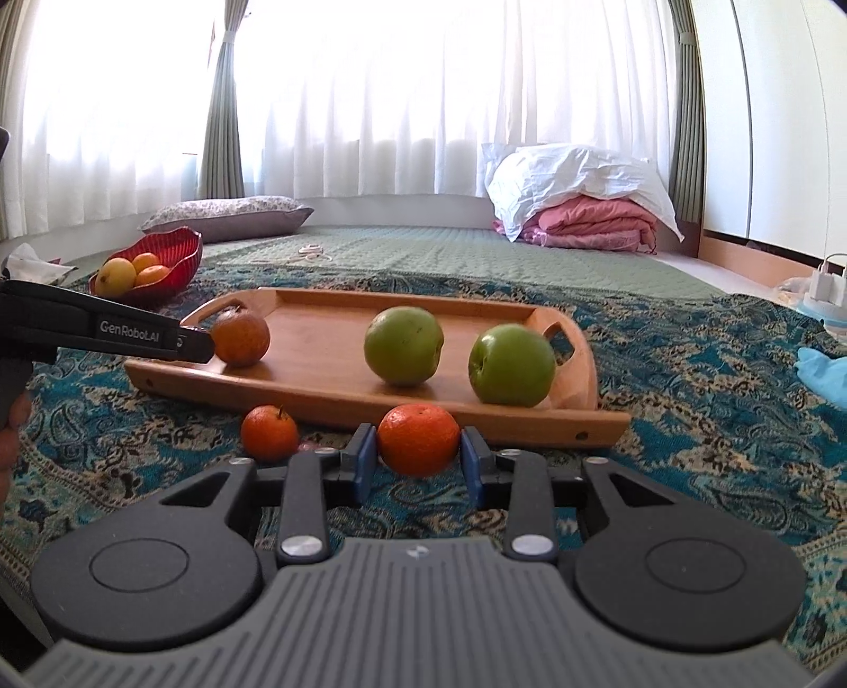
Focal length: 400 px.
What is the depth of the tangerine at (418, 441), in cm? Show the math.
Real span: about 2.6 cm
Edge pixels: (418, 403), (418, 478)
Span in the image = 478 - 403 = 75 px
Distance from the camera = focal length * real span / span in the image = 400 * 2.6 / 75 = 13.9 cm
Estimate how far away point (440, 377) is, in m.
0.31
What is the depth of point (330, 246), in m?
1.10
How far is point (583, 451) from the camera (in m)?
0.23
